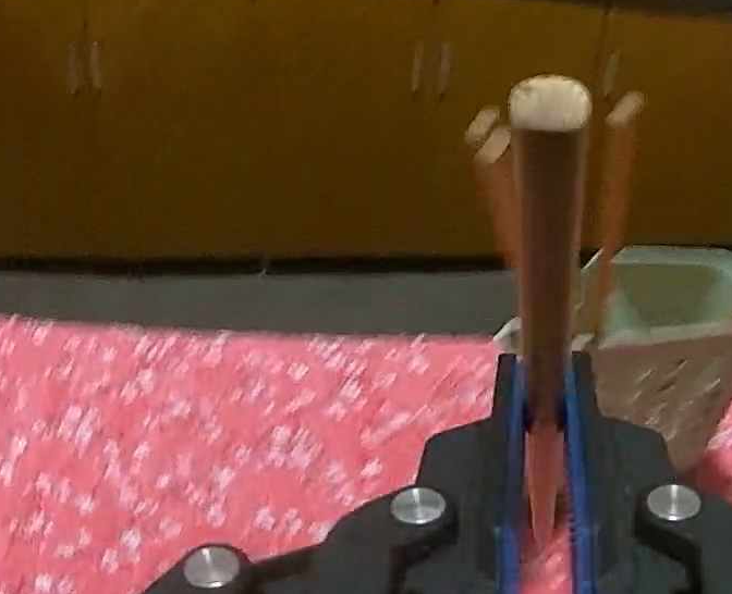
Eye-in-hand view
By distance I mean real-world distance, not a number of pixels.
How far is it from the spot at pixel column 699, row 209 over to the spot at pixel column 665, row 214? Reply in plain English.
Straight line: 4.1 inches.

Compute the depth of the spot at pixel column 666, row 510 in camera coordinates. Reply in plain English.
About 2.9 inches from the camera.

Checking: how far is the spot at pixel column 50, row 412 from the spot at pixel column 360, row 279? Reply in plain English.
About 48.9 inches.

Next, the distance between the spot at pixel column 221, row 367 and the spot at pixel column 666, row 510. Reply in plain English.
About 16.2 inches apart.

